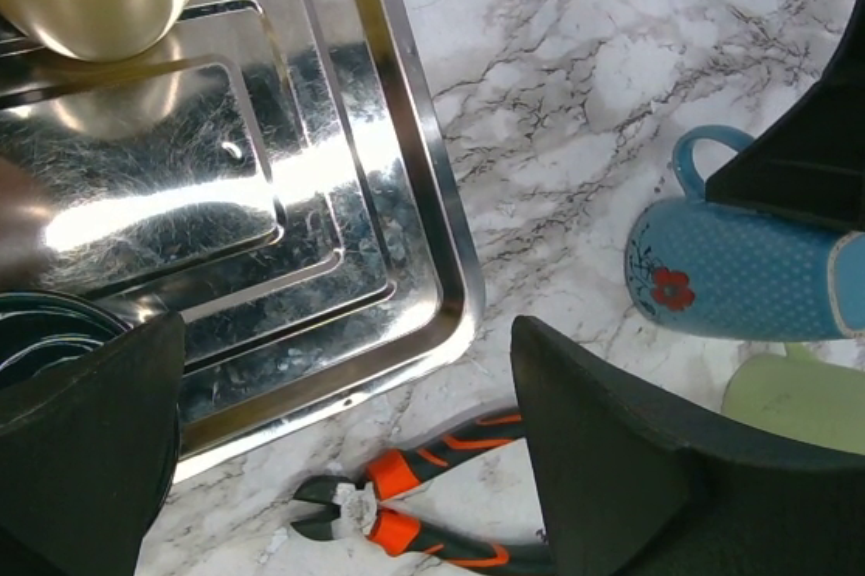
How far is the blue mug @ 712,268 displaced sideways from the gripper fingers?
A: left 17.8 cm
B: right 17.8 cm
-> B
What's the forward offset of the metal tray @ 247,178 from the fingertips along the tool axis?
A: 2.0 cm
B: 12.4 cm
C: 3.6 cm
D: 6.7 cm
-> B
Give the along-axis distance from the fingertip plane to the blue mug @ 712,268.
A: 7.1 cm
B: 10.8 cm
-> B
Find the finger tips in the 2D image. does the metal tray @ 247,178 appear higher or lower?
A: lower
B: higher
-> B
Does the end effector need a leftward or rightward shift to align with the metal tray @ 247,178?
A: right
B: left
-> B
